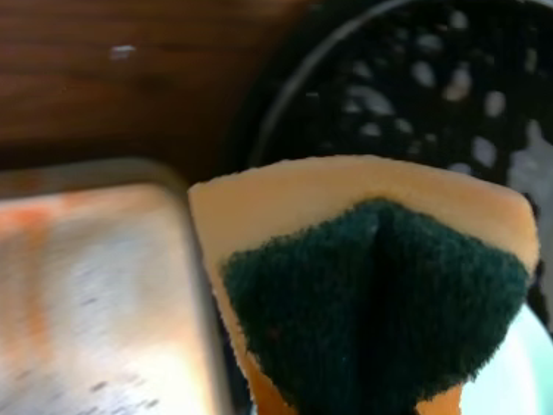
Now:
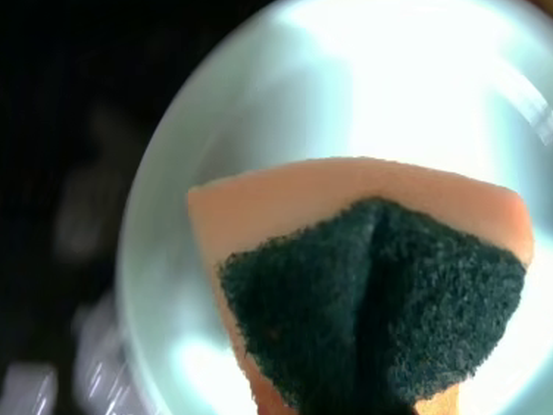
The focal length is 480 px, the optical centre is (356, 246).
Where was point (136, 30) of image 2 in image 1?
out of view
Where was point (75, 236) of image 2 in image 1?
[523, 177]
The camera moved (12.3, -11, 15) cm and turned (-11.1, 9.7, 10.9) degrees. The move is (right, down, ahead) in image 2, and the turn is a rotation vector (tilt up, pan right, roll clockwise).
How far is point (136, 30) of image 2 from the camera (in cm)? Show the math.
Same point in image 1: out of view, so can't triangulate
Depth by eye ≈ 14.6 cm
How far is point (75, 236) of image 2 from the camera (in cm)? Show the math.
Same point in image 1: (523, 177)
Lens distortion: small
Corrected for the turn = (523, 177) rotated by (11.1, -9.7, -10.9) degrees = (418, 60)
Disparity in x = 418 - 75 = 343 px
Pixels from centre = 418 - 356 = 62 px
Depth = (focal length · move right - pixels from centre · move ahead) / disparity = (480 · 12.3 - 62 · 15) / 343 = (5904 - 930) / 343 = 4974 / 343 = 14.5 cm
